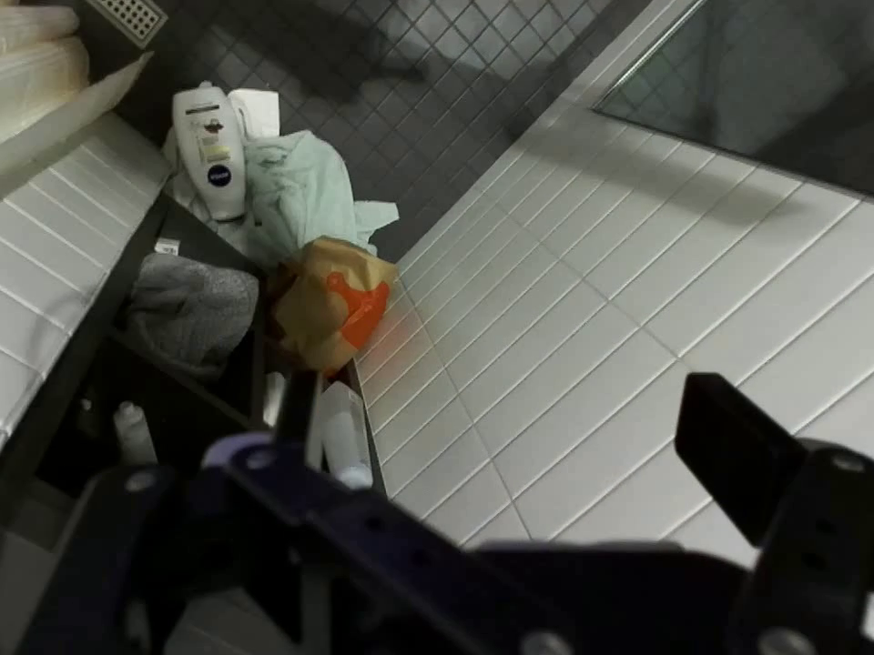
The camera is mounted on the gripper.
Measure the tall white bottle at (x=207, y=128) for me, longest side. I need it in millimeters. Approximately 225 millimeters.
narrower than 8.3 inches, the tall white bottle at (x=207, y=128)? yep
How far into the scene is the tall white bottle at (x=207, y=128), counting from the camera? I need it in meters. Looks like 1.142 meters.
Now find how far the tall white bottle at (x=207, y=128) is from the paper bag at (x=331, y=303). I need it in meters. Around 0.384 meters.
